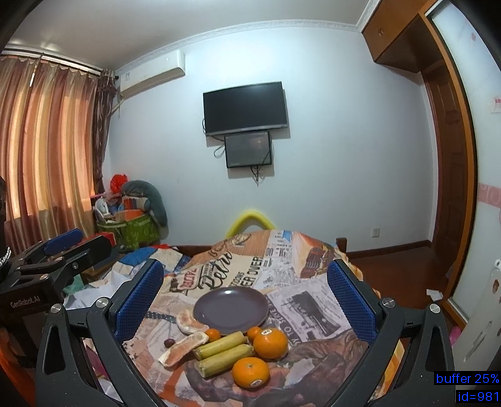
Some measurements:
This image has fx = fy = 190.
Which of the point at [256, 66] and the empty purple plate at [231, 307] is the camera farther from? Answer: the point at [256, 66]
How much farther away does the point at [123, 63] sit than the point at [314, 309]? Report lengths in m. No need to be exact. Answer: 1.1m
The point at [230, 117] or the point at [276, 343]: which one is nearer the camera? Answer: the point at [276, 343]
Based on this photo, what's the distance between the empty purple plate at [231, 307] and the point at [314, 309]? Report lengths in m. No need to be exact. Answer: 0.2m
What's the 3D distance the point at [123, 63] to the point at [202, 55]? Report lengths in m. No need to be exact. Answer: 1.1m
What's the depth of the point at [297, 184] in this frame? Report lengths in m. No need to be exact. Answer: 1.7m
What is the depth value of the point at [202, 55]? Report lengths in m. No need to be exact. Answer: 1.5m
